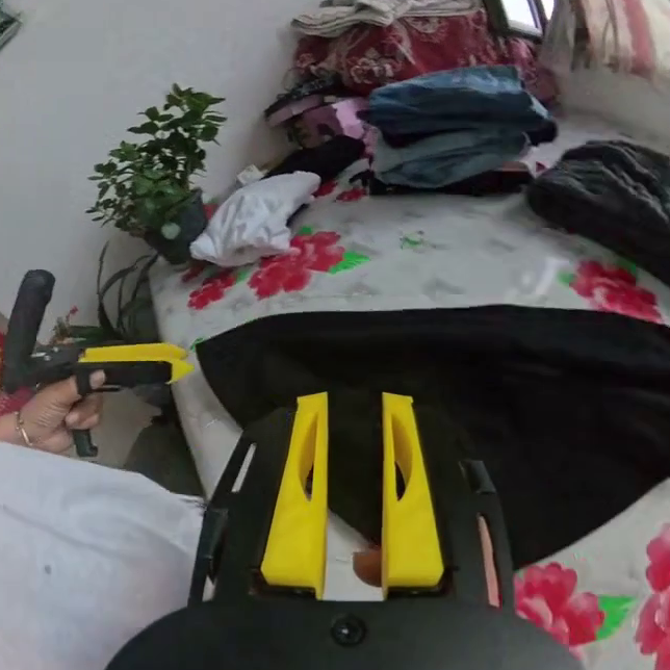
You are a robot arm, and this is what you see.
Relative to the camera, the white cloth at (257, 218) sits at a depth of 699 mm.
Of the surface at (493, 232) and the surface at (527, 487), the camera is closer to the surface at (527, 487).
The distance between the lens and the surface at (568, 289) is 384 mm.
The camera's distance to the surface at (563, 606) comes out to 141 mm.
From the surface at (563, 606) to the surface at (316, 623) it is 318 mm.
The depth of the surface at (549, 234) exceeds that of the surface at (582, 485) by 274 mm.
